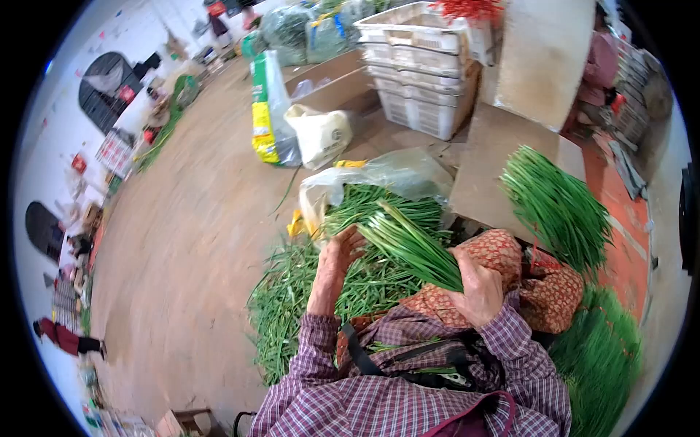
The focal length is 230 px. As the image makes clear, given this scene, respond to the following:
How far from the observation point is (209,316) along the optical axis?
914 millimetres

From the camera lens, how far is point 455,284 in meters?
0.276

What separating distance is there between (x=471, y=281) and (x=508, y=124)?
1.820 ft

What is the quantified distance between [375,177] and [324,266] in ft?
1.289

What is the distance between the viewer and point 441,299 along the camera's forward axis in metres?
0.391

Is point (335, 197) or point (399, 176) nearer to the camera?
point (399, 176)

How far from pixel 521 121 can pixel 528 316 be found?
577 mm

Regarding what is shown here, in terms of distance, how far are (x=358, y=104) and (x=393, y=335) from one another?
117.8 cm

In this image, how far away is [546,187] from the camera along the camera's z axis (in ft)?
1.218

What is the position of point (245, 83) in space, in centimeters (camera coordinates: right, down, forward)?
(-129.9, -159.7, 203.7)

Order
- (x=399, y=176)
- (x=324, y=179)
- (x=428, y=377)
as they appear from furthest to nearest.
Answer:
(x=324, y=179)
(x=399, y=176)
(x=428, y=377)

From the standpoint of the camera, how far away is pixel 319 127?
0.919 metres

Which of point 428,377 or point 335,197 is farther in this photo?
point 335,197

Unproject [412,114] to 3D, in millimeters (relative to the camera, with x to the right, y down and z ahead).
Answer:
(282, -523, 1008)

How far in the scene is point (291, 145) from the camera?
1.095 m

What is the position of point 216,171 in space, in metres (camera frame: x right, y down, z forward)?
(-1.000, -0.345, 1.361)

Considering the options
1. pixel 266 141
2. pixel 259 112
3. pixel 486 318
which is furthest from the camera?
pixel 266 141

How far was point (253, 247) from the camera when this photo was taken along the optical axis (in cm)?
102.2

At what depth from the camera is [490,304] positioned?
247 mm

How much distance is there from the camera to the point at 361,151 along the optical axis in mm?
1134

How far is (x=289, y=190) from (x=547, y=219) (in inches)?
43.12

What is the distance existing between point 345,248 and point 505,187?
406mm

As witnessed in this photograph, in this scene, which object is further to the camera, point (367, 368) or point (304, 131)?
point (304, 131)
